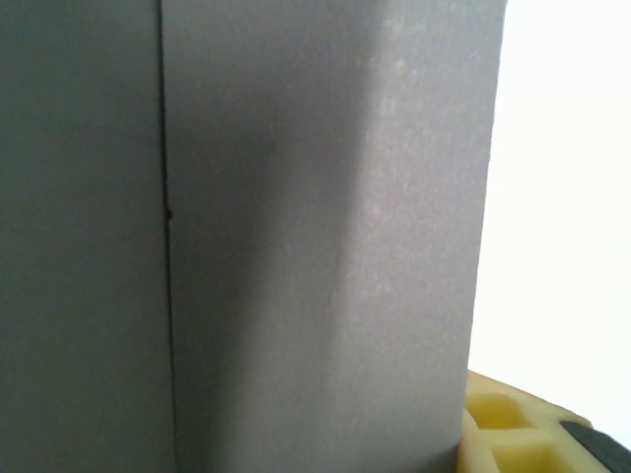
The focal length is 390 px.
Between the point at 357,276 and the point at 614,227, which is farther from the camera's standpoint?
the point at 614,227

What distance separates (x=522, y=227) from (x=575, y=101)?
0.050 m

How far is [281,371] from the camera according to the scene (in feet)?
0.152

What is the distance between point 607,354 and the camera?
159 millimetres

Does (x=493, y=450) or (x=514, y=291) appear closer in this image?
(x=493, y=450)

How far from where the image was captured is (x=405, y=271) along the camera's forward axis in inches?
1.79

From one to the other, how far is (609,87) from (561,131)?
0.022m

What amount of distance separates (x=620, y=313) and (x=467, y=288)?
15.2cm

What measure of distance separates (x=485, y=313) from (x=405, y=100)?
140mm

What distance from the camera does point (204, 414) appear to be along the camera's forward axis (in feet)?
0.162

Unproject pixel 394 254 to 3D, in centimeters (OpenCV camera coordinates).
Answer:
(1.0, 0.2, 4.5)

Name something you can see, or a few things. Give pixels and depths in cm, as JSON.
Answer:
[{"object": "paper box", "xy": [315, 236], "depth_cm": 4.3}]

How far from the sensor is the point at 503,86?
0.469ft

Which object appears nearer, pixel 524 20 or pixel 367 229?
pixel 367 229

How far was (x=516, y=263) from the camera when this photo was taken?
15.4 centimetres

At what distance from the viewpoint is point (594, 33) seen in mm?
138

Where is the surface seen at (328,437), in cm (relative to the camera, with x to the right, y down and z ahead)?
(0.2, 2.5, 4.7)

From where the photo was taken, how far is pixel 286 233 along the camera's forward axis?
4.4 centimetres
